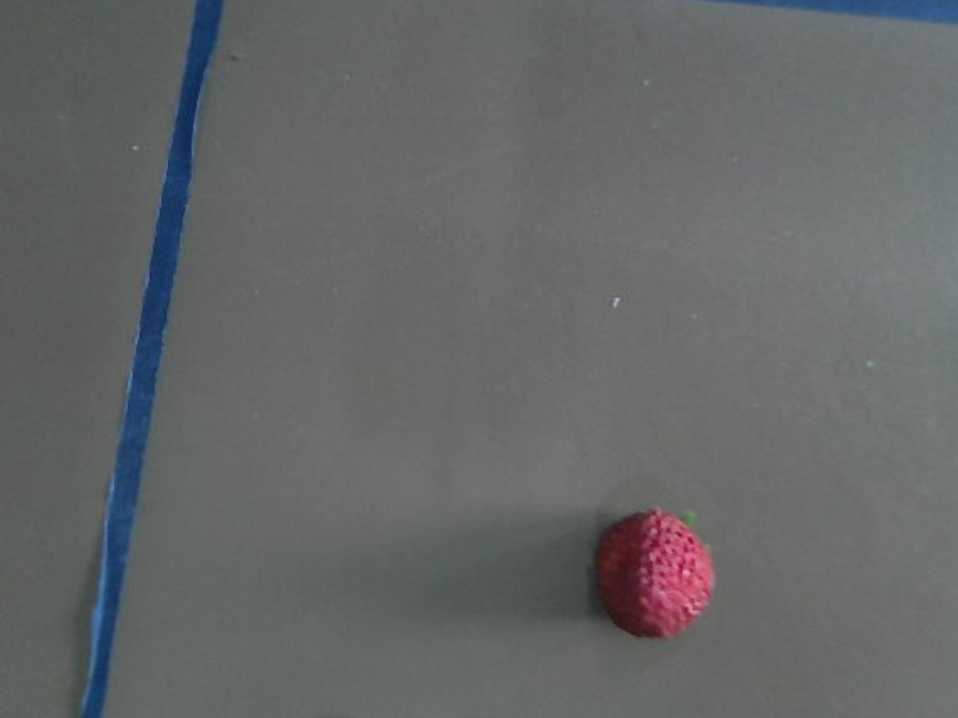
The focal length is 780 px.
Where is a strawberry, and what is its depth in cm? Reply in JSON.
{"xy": [652, 565], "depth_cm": 19.3}
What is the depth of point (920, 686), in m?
0.209
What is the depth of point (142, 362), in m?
0.247
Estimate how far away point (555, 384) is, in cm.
22.6
